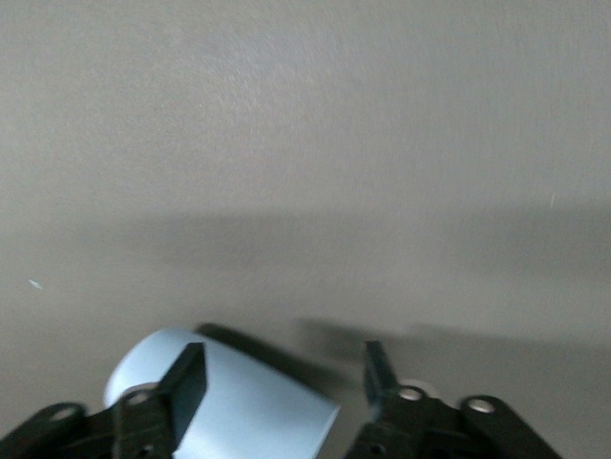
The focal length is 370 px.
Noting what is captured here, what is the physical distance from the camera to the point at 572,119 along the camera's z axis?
0.476 ft

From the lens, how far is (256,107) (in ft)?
0.62

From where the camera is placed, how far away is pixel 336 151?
0.18m

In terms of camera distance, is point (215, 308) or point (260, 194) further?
point (215, 308)

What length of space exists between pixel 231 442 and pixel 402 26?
7.63 inches

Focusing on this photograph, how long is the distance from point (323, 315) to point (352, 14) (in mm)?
147

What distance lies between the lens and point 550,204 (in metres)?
0.15

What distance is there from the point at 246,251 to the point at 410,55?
0.13m

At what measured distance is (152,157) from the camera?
0.22 metres

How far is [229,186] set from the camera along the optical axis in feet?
0.67

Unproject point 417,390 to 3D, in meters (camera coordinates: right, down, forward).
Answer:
(0.033, 0.048, 0.113)

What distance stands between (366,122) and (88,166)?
178mm

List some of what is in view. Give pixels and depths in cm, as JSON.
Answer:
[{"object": "pale-blue cup", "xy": [239, 406], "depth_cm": 16.7}]

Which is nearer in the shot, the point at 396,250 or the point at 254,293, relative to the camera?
the point at 396,250

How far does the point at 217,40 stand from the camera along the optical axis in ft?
0.61

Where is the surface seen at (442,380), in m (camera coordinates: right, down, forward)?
(0.068, 0.074, 0.186)

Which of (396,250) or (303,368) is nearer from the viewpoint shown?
(396,250)

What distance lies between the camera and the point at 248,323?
0.22m
